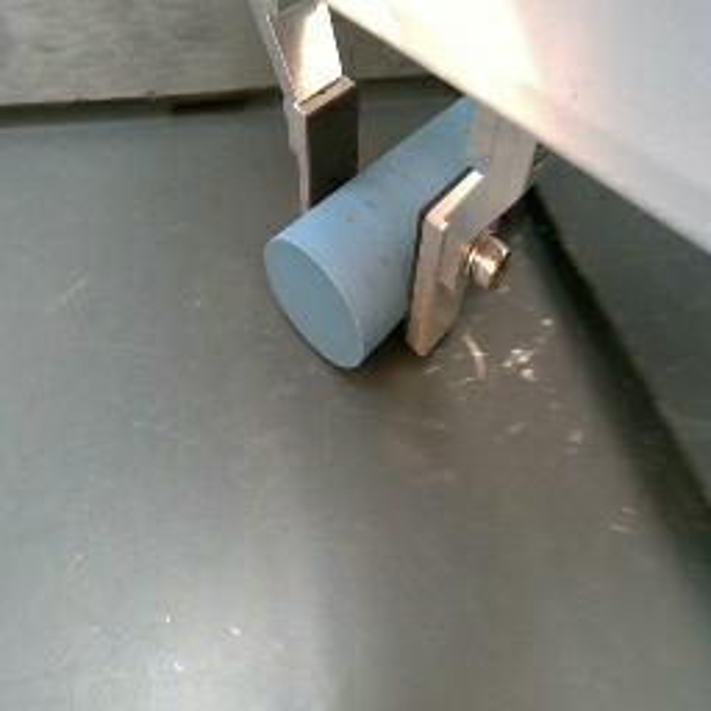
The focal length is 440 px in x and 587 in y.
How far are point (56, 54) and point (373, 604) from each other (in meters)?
0.228

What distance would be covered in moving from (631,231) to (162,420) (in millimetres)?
152

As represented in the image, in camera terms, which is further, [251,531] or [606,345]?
[606,345]

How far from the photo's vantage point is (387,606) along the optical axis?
0.103 meters

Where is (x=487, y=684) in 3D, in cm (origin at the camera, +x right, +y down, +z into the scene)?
(3.1, 5.4, 9.5)

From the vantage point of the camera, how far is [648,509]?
11.5cm

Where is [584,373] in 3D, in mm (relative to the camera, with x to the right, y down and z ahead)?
(76, 4, 138)

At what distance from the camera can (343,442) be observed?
124 millimetres

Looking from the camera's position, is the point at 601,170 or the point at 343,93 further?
the point at 343,93

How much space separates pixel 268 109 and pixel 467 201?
0.480 feet

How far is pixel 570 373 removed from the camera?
0.138 meters

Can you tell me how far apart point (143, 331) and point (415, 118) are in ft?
0.487

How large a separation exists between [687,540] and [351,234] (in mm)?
107

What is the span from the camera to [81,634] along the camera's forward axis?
99 millimetres

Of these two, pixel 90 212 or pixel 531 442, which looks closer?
pixel 531 442

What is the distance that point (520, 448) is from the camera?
0.124 metres

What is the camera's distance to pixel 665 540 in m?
0.111

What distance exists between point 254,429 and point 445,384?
0.059 m

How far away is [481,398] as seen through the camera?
0.436 feet

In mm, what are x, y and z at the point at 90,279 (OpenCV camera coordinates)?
(-93, -22, 157)

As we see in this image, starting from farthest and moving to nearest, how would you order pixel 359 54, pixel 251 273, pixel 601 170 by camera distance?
pixel 359 54, pixel 251 273, pixel 601 170

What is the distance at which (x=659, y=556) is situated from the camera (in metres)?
0.109

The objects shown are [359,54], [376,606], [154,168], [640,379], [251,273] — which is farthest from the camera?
[359,54]
